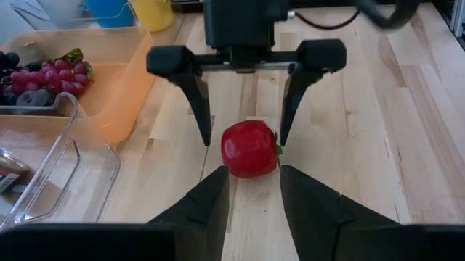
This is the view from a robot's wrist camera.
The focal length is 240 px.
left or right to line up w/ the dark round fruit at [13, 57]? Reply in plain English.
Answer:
In this image, the dark round fruit at [13, 57] sits on the gripper's left.
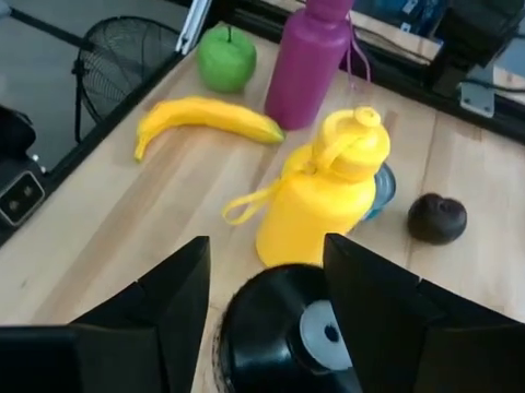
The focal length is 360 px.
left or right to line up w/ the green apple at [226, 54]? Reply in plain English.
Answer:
In this image, the green apple at [226, 54] sits on the gripper's left.
